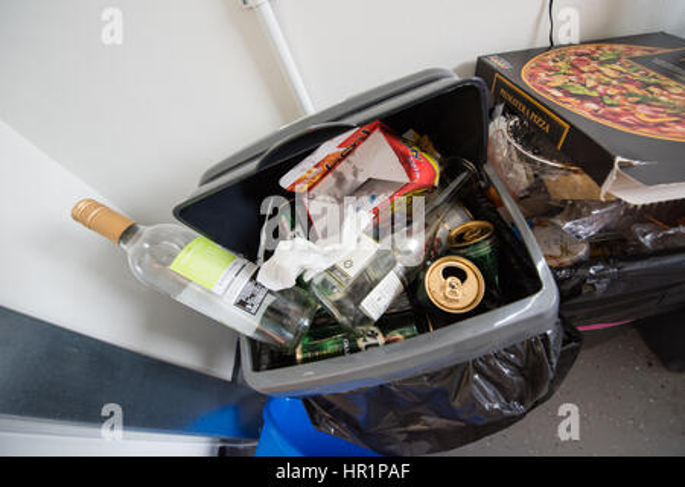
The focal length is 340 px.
Tell me the distance from the viewpoint to the crushed aluminium can @ [478, 248]. Report lengths in m. A rough figure will do. Digits only. 0.41
Is the glass bottle label @ [207, 265] at a shallower depth than the black bin liner @ [449, 397]? Yes or no? yes
In this image, which is closer: the spot at [64, 0] or the spot at [162, 171]? spot at [64, 0]
